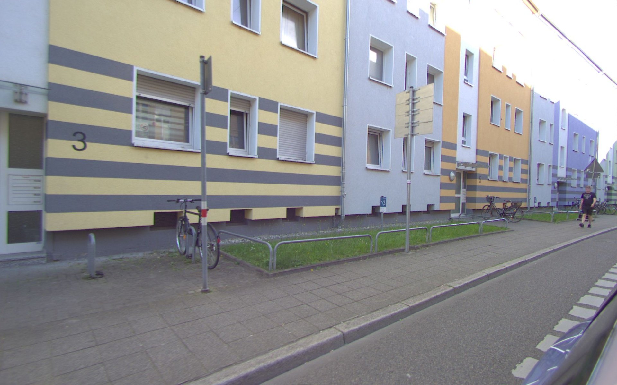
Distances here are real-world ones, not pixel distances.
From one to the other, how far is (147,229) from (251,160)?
8.43ft

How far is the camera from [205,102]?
4.02 metres

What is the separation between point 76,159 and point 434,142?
12192mm

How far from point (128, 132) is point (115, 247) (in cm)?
199

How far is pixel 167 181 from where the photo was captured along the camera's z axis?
20.1 ft

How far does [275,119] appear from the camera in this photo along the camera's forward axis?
7748 millimetres

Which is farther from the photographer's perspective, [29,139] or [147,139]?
[147,139]

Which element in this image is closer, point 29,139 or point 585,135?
point 29,139

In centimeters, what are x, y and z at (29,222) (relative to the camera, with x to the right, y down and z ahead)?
(-435, 51, 505)

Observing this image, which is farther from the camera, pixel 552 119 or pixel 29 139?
pixel 552 119

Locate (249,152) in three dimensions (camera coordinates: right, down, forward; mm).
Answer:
(-1311, -840, 7655)

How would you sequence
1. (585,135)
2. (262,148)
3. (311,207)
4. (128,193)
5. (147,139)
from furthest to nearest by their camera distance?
(585,135)
(311,207)
(262,148)
(147,139)
(128,193)

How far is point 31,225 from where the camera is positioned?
510cm

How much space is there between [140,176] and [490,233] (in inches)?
391

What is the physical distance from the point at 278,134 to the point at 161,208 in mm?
3196

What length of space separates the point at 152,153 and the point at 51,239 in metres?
2.03

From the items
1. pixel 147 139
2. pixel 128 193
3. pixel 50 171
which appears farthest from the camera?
pixel 147 139

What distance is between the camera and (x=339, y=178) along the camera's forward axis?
368 inches

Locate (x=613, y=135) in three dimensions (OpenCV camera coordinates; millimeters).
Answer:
(30096, -5019, 31058)

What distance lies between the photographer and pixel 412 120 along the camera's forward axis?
6.98m

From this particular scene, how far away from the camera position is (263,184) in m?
7.60

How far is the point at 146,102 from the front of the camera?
6.29m

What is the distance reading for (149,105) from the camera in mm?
6310
